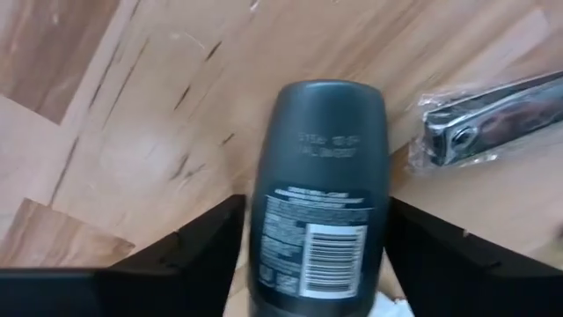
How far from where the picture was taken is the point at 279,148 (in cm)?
7.8

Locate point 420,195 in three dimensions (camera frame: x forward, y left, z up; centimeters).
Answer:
(10.1, -4.9, -1.2)

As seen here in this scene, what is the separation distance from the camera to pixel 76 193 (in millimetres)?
98

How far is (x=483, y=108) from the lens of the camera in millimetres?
74

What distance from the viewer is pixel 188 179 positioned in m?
0.10

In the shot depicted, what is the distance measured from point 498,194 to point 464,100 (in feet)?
0.15

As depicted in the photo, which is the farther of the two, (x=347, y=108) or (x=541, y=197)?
(x=541, y=197)

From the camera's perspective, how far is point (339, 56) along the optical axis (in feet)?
0.23

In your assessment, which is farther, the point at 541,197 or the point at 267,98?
the point at 541,197

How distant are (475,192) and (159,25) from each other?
0.11 metres

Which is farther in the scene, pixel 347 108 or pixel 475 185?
pixel 475 185

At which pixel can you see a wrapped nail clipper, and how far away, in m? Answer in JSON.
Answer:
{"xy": [492, 114], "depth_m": 0.075}

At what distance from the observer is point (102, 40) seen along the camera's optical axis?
0.221 feet

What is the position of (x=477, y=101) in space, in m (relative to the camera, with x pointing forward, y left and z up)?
(0.076, -0.052, 0.016)

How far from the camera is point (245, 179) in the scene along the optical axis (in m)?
0.10

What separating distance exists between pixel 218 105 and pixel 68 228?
0.277 ft

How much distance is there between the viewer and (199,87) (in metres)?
0.07

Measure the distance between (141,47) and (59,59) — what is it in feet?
0.07
